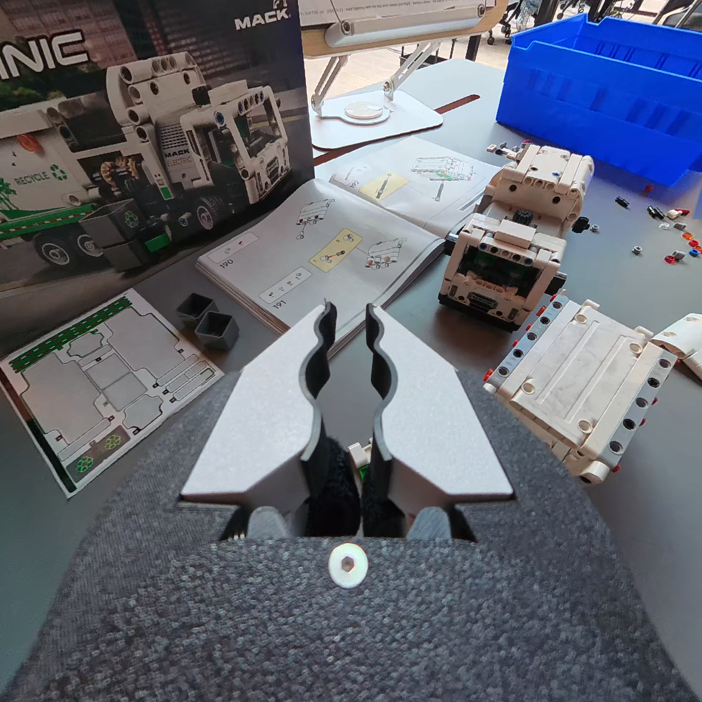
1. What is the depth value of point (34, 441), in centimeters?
Somewhere near 22.5 cm.
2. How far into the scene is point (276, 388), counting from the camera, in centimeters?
9.0 cm, roughly.
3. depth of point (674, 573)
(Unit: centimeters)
The depth is 18.1 cm.
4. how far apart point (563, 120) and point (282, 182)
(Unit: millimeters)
Somewhere around 407 mm.
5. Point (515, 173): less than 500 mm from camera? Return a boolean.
True
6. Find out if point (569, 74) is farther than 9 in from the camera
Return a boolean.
True
